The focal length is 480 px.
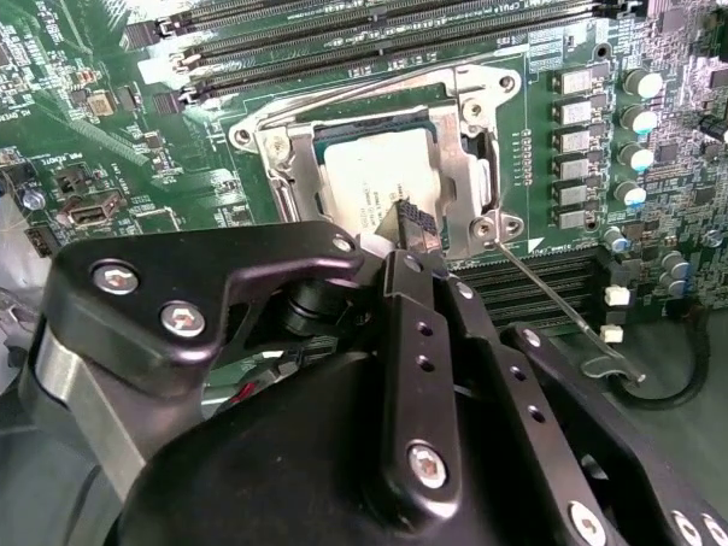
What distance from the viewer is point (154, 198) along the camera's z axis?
7.19 inches

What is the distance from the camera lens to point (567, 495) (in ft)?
0.228

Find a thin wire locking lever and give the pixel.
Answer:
[561, 301]

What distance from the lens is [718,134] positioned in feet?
0.526

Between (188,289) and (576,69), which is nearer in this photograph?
(188,289)

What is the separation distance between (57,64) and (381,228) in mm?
121

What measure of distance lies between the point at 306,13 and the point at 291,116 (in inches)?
1.28

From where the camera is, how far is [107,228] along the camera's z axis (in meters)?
0.190

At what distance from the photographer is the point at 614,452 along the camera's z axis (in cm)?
9.6

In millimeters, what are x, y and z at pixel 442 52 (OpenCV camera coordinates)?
(26, -72, 154)

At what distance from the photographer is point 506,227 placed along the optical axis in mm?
191

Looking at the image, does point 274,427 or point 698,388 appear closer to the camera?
point 274,427

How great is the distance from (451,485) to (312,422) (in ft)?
0.071

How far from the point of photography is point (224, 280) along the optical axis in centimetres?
8.5

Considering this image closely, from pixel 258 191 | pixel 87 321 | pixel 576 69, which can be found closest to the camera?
pixel 87 321

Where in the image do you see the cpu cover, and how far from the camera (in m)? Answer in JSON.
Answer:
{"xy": [461, 177], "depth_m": 0.162}

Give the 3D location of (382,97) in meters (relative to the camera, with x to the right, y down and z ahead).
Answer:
(0.006, -0.060, 0.161)

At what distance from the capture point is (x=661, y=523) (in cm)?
7.9
